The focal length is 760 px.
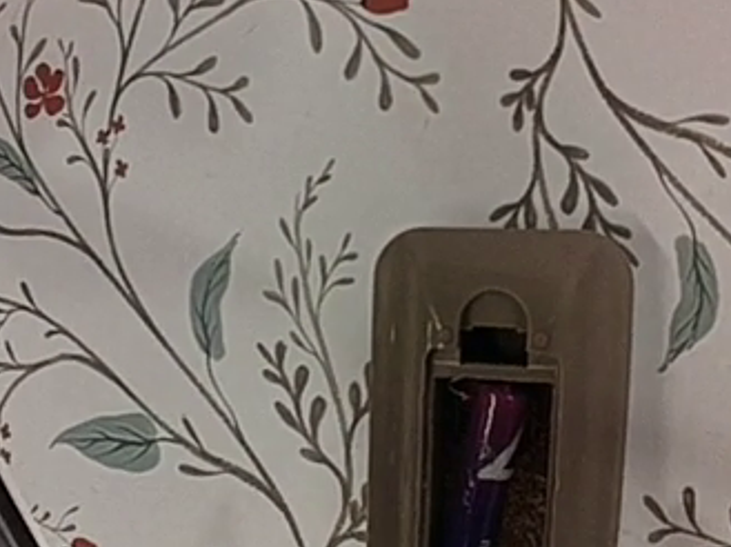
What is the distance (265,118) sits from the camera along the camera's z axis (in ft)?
0.553

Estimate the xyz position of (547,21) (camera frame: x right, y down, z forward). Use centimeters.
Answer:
(3.8, -5.3, 15.1)

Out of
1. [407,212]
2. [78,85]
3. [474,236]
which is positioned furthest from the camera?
[78,85]

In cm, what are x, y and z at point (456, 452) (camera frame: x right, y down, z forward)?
(1.6, 3.3, 13.6)

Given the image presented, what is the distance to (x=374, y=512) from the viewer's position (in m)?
0.140

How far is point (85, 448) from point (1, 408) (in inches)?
1.21

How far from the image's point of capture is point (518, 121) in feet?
0.499

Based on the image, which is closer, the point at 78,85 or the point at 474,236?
the point at 474,236

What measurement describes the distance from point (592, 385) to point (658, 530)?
0.137 feet

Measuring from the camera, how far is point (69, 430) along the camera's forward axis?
0.183 m

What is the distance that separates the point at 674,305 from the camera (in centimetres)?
14.3

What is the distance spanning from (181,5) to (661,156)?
11.9 centimetres

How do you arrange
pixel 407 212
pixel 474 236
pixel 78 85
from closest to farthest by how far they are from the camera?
pixel 474 236 → pixel 407 212 → pixel 78 85

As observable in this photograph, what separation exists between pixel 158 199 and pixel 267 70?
0.040 m

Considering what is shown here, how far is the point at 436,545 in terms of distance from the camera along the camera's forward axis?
135mm

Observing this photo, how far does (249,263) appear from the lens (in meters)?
0.169

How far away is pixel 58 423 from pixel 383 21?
0.129 meters

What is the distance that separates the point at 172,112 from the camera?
176 mm

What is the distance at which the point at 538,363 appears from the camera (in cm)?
13.0

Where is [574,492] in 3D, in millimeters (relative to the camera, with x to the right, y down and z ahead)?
(37, 39, 128)

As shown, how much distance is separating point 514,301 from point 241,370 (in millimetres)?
68

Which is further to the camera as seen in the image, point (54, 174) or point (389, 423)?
point (54, 174)
